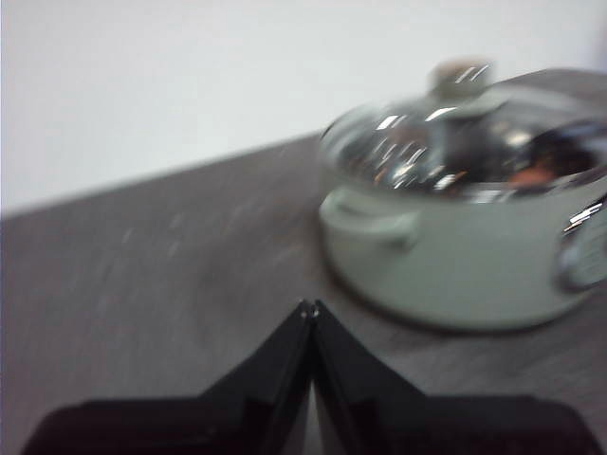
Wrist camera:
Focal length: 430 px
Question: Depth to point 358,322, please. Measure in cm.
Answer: about 38.1 centimetres

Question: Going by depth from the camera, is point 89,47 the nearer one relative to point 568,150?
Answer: no

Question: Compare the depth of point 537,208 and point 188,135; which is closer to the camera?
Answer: point 537,208

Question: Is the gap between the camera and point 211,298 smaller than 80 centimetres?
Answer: yes

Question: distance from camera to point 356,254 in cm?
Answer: about 34.7 centimetres

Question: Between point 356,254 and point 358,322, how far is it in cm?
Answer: about 7.1 centimetres

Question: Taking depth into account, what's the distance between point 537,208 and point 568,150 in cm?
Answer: about 12.7 centimetres

